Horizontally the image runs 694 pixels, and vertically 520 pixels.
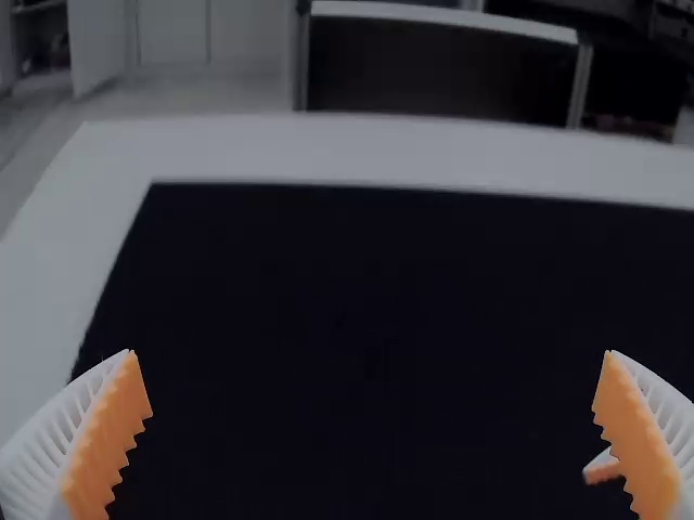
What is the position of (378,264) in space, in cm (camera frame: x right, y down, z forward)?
(0.0, -0.6, 65.7)

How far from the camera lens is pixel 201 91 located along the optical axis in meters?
3.158

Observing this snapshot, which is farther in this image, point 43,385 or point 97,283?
point 97,283

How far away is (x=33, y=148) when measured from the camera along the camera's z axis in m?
2.591

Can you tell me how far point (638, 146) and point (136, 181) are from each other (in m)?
0.917

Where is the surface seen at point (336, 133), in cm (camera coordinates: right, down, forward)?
(-6.8, -22.2, 95.0)

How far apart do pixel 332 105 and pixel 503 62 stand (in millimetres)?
481

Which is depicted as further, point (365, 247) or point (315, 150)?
point (315, 150)

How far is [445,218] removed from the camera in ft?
2.437

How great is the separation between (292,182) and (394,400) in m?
0.382

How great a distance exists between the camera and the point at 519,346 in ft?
1.873

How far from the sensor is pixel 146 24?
10.275 feet

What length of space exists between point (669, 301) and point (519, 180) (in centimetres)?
31.8

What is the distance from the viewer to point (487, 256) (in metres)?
0.686

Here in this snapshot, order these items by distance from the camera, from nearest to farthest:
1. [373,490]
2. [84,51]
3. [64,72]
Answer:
[373,490]
[84,51]
[64,72]

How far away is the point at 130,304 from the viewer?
0.570 metres

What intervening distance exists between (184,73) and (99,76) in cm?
57.7

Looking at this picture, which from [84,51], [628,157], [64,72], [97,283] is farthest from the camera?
[64,72]

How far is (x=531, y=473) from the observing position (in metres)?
0.450

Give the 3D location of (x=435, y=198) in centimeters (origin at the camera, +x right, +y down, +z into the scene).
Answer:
(7.5, -9.4, 78.0)

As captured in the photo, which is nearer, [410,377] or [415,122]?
[410,377]

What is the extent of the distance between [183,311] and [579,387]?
1.293 feet

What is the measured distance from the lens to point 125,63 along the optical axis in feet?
10.643
